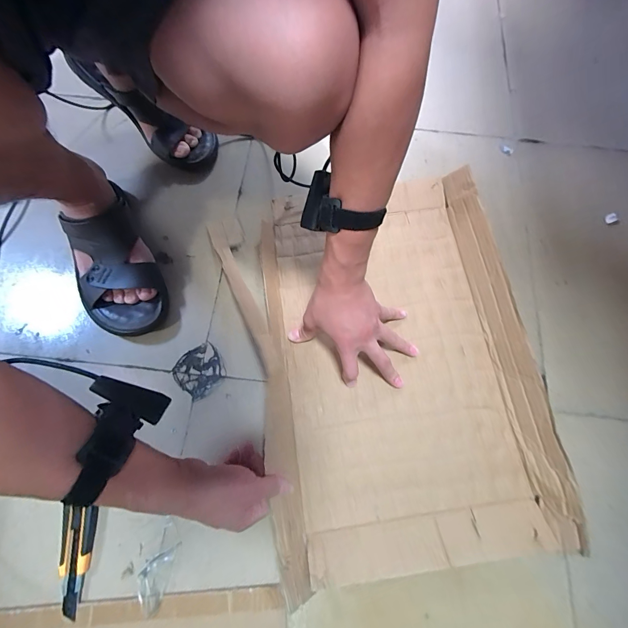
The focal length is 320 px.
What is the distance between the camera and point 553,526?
0.403m

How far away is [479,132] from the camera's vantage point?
63.4 centimetres

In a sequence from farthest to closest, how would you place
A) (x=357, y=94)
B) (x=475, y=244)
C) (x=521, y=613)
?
1. (x=475, y=244)
2. (x=521, y=613)
3. (x=357, y=94)

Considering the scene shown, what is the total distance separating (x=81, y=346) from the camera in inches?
18.89

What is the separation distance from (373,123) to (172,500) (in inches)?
14.80

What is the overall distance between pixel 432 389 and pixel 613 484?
0.268 meters

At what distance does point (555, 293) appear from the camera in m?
0.526

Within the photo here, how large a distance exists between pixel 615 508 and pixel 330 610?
0.396 m

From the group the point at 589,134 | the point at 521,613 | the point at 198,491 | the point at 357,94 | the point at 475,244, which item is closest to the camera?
the point at 357,94

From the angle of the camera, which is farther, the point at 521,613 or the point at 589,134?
the point at 589,134

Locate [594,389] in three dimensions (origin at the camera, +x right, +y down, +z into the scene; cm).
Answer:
(41.5, 11.1, 47.6)

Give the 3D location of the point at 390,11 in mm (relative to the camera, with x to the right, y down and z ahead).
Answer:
(52, -207, 214)

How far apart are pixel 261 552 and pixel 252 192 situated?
1.765ft

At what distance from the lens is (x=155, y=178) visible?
0.575 meters

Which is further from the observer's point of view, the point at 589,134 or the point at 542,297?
the point at 589,134

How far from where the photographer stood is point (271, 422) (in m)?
0.448

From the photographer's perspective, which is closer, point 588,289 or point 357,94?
point 357,94

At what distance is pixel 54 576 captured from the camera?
1.285 feet

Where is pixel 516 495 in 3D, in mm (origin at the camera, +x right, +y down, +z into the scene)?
(264, 236, 425)

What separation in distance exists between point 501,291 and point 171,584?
58.4 cm

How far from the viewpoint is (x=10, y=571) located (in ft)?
1.306

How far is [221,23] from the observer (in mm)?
207

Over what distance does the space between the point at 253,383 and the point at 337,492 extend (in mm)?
181
